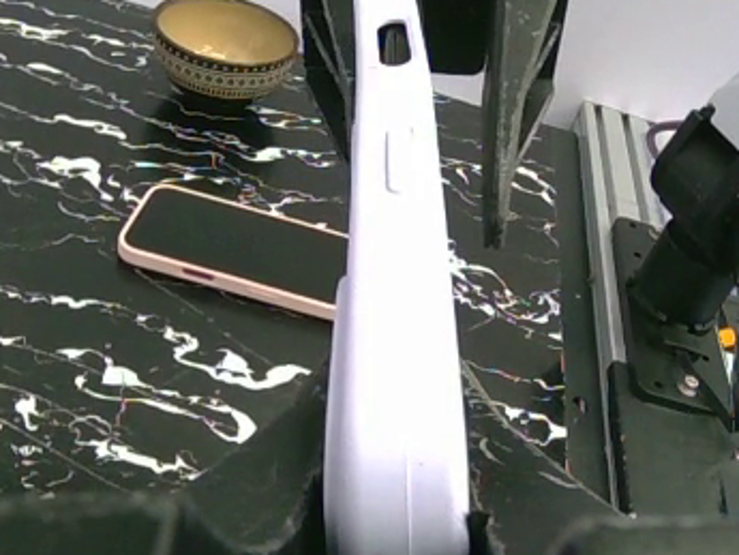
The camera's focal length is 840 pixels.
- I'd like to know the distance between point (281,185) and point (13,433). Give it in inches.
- 10.7 in.
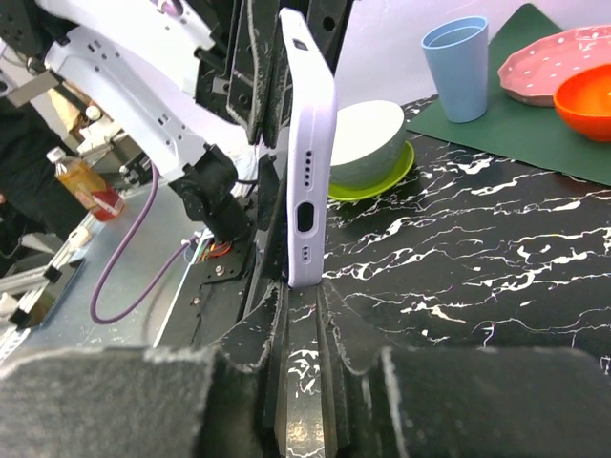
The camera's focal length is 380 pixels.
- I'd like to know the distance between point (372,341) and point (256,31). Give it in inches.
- 7.1 in.
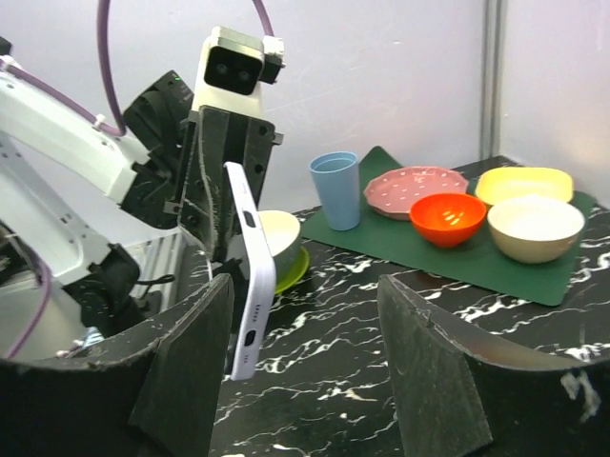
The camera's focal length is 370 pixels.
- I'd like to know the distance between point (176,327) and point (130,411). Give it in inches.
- 1.1 in.
